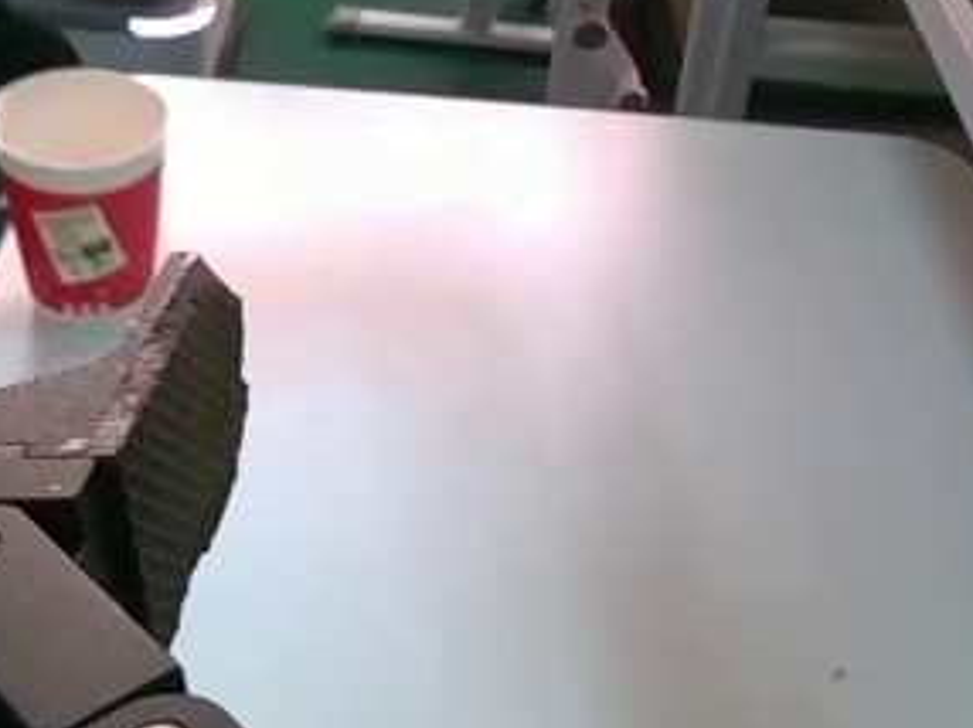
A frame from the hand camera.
Question: Which way should the wrist camera pan, right or left, to bring the red paper cup to the middle of the image?
Answer: left

Question: Suppose the red paper cup gets flicked horizontally so it leaves the picture as soon as possible. Does it go right or left?
Answer: left

